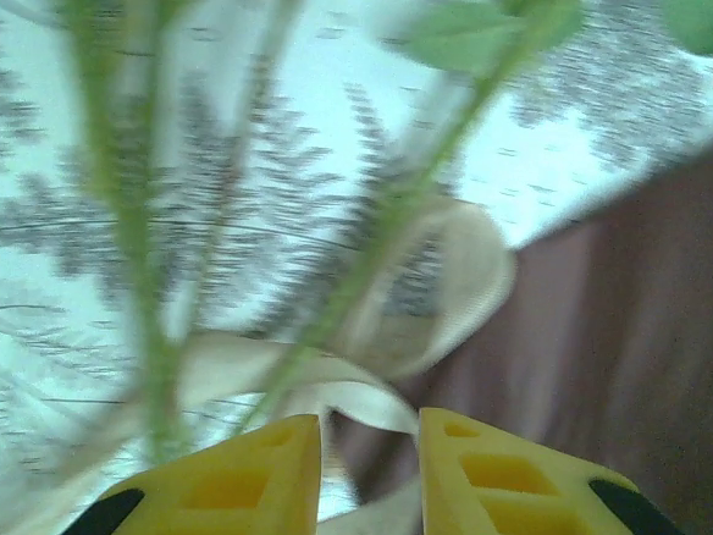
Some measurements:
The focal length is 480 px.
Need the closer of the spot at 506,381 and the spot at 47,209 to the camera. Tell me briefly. The spot at 47,209, it seems.
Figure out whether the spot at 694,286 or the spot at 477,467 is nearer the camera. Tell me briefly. The spot at 477,467, it seems.
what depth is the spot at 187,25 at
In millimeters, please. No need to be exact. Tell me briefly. Maybe 125 millimeters.
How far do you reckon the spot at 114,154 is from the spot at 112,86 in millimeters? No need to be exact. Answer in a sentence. The distance is about 18 millimeters.
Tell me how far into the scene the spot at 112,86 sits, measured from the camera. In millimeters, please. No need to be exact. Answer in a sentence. The camera is 123 millimeters from the spot at 112,86.
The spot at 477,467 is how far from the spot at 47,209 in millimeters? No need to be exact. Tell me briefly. roughly 124 millimeters
